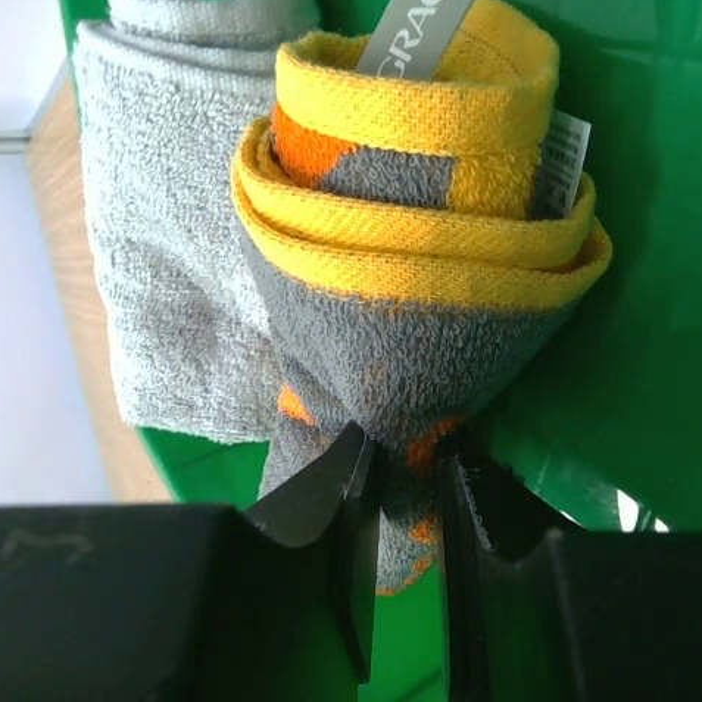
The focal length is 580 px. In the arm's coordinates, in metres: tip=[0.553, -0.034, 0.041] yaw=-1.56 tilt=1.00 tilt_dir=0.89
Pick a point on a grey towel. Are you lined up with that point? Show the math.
Grey towel: pixel (174, 77)
Where the gripper would land, going straight down: (485, 392)
Offset right in the picture ≈ -0.050 m
Offset up in the picture ≈ 0.083 m
Picture right, in the arm's axes = (cos(yaw), sin(yaw)) = (cos(-1.56), sin(-1.56)) = (0.011, -1.000)
Picture up, in the arm's axes = (-sin(yaw), cos(yaw)) = (1.000, 0.011)
Move = offset right × picture right + offset up × picture up = -0.050 × (0.011, -1.000) + 0.083 × (1.000, 0.011) = (0.082, 0.051) m
Target = tip + move = (0.553, -0.034) + (0.082, 0.051) = (0.635, 0.017) m
Distance to move = √(0.082² + 0.051²) = 0.097 m
Lined up (within 0.02 m)? 0.097 ≥ 0.02, so no
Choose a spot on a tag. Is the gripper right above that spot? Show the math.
Tag: pixel (415, 28)
Where the gripper would land, going straight down: (485, 392)
Offset right in the picture ≈ 0.009 m (as if seen from straight overhead; perspective puts the point's pixel left of the landing spot)
Offset up in the picture ≈ 0.088 m
Picture right, in the arm's axes = (cos(yaw), sin(yaw)) = (cos(-1.56), sin(-1.56)) = (0.011, -1.000)
Picture up, in the arm's axes = (-sin(yaw), cos(yaw)) = (1.000, 0.011)
Move = offset right × picture right + offset up × picture up = 0.009 × (0.011, -1.000) + 0.088 × (1.000, 0.011) = (0.088, -0.008) m
Target = tip + move = (0.553, -0.034) + (0.088, -0.008) = (0.641, -0.042) m
Distance to move = √(0.088² + (-0.008)²) = 0.088 m
Lined up (within 0.02 m)? 0.088 ≥ 0.02, so no
